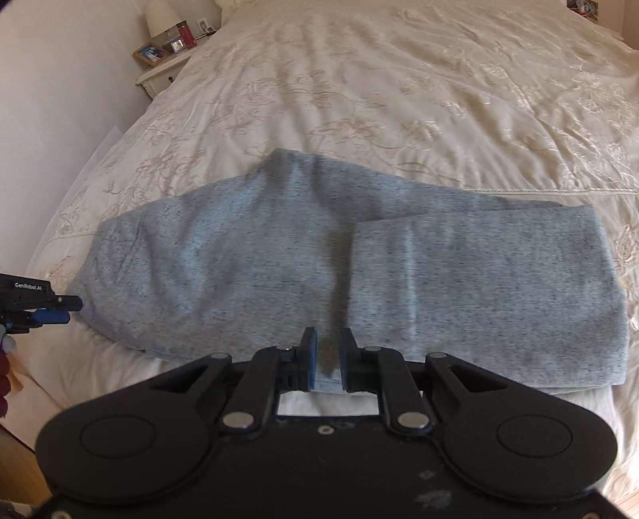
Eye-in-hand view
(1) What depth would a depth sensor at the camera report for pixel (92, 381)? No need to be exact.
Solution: Around 25 cm.
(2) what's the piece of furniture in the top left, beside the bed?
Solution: it's a small white nightstand.
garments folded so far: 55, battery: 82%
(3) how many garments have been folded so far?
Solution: 55 garments
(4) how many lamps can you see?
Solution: there's one lamp.
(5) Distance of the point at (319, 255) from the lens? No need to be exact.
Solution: The point at (319, 255) sits about 26 cm away.
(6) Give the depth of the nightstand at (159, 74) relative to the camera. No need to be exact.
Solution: Close to 129 cm.
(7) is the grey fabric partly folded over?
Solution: yes, its right side is folded over.
